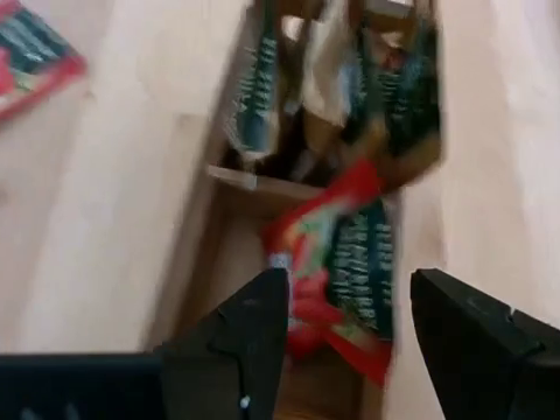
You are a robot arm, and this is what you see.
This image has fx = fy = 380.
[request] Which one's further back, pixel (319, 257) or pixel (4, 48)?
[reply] Pixel (4, 48).
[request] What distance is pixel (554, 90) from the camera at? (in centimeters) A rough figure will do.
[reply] ~22 cm.
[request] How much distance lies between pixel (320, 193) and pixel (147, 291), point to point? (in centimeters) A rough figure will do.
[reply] ~9 cm.
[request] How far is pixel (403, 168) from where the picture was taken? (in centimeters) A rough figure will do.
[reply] ~11 cm.
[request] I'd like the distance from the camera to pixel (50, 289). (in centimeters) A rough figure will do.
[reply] ~17 cm.
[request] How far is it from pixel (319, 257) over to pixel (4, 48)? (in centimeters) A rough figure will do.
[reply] ~20 cm.
